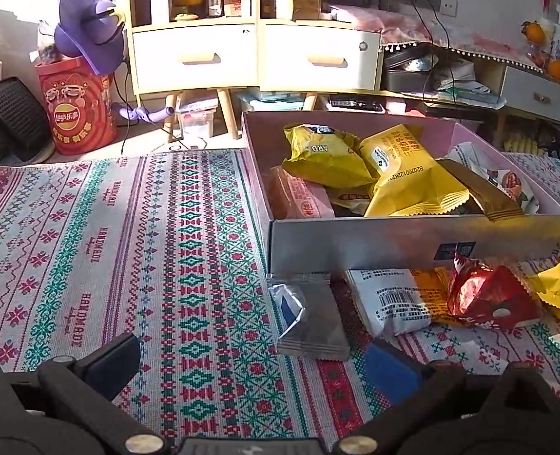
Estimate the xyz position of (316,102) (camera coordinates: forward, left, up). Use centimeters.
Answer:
(115.2, -12.3, 41.6)

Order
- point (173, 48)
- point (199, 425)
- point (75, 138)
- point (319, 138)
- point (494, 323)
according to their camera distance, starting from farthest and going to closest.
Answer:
point (75, 138) > point (173, 48) > point (319, 138) > point (494, 323) > point (199, 425)

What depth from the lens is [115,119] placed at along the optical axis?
3.809ft

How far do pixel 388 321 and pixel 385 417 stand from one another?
12.3 cm

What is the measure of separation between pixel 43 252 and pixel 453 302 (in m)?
0.279

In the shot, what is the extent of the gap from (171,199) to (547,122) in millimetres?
1813

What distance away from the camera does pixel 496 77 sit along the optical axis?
1.132m

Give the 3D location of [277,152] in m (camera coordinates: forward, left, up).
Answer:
(0.360, 0.002, 0.075)

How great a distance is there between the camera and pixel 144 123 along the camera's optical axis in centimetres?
122.8

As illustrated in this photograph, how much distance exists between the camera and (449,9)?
1198 mm

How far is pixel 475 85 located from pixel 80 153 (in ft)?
4.734

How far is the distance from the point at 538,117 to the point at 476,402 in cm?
163.8

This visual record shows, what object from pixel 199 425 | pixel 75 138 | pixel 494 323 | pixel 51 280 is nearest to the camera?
pixel 199 425

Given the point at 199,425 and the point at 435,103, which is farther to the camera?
the point at 435,103

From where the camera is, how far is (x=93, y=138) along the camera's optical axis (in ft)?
3.618

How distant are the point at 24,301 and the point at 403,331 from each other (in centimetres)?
23.4

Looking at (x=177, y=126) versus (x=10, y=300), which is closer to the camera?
(x=10, y=300)

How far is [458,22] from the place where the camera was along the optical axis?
122.8 centimetres

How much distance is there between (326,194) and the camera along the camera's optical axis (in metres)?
0.248

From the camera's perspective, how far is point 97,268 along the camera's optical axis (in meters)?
0.219

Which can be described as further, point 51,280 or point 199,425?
point 51,280

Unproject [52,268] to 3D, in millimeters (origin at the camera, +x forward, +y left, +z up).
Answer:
(214, 156, -26)

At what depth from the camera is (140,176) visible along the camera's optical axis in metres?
0.317
